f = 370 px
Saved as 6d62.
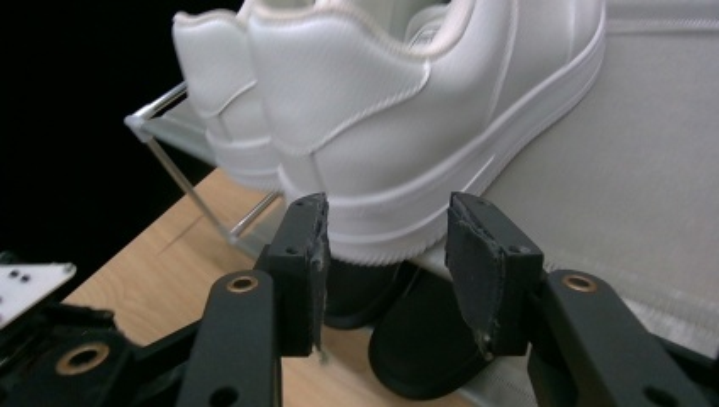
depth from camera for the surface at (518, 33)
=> It's about 15.8 cm away.
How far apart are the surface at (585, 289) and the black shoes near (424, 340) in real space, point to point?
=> They're about 25.7 cm apart.
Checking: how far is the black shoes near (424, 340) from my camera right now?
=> Approximately 30.3 cm.
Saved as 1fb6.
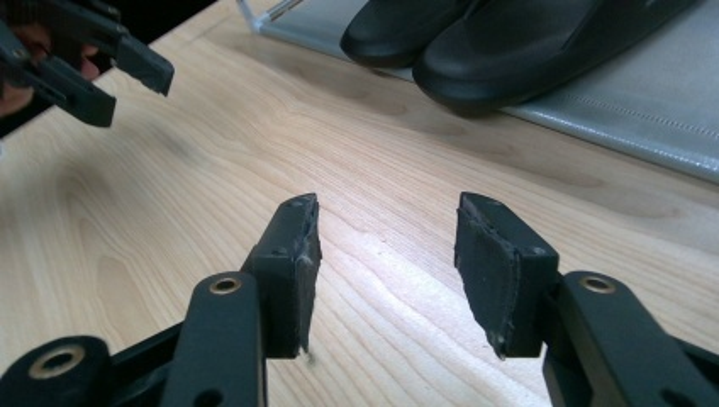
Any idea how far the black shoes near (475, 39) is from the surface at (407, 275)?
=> About 15.9 cm, straight-line.
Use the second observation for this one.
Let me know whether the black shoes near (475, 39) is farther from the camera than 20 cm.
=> Yes.
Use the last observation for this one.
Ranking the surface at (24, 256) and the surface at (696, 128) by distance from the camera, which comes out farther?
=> the surface at (24, 256)
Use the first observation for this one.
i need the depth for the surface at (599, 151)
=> The surface at (599, 151) sits about 19.6 cm away.
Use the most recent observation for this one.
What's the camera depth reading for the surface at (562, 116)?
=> Its depth is about 21.7 cm.
